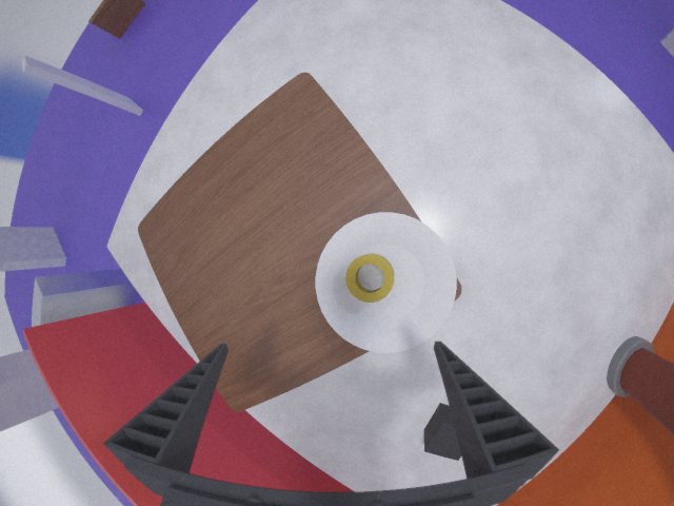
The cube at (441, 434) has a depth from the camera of 0.28 m.
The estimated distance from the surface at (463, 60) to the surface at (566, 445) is 0.58 m.
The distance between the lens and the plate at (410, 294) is 0.33 m.
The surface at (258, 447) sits 0.56 m from the camera.
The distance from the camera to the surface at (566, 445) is 0.28 m.
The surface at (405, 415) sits 0.34 m from the camera.
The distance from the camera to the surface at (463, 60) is 0.30 m.
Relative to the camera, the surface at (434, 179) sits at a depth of 0.32 m.
